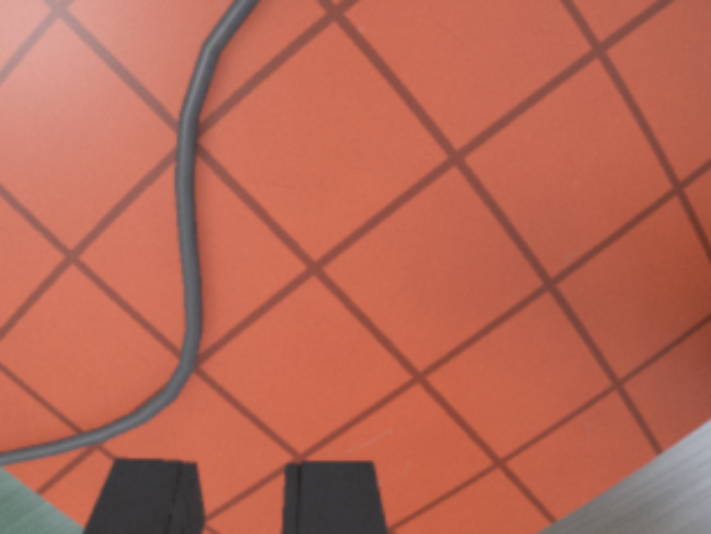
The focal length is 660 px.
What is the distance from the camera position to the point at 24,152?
16.5 centimetres

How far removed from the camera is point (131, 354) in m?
0.194

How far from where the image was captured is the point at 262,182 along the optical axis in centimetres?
17.5

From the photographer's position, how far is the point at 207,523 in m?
0.227

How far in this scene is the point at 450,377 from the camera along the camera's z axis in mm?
206
